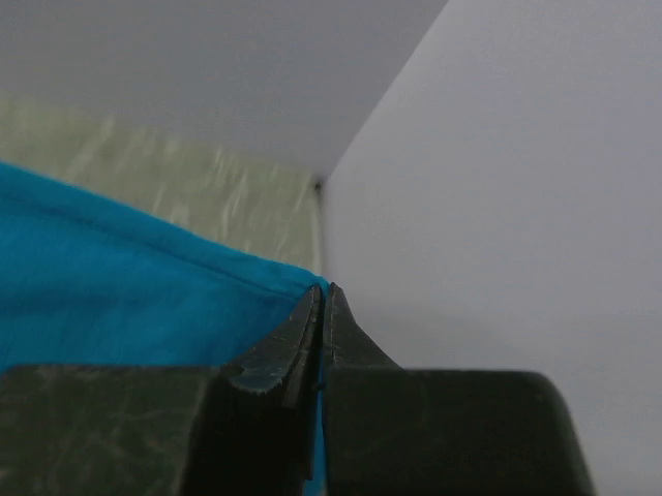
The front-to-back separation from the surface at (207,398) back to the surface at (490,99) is 37.6 centimetres.
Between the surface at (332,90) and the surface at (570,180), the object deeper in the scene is the surface at (332,90).
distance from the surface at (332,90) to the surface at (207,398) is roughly 61.9 centimetres
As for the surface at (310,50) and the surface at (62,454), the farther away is the surface at (310,50).
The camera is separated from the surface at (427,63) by 52.3 centimetres.
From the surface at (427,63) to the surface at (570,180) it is 28.6 centimetres.
